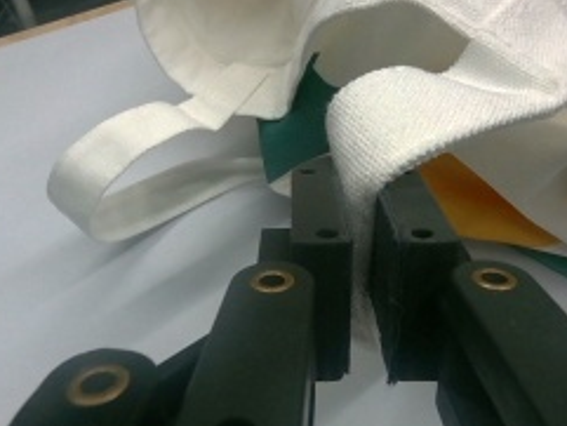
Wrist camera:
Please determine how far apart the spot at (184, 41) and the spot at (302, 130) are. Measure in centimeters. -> 8cm
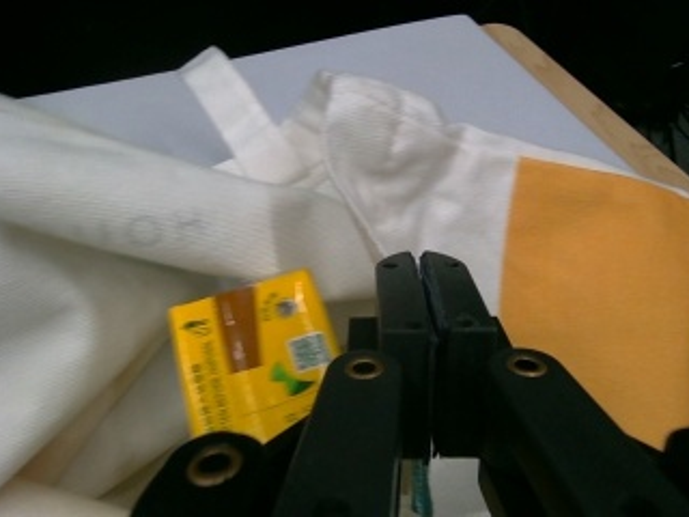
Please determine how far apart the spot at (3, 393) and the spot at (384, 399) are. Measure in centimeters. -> 12cm
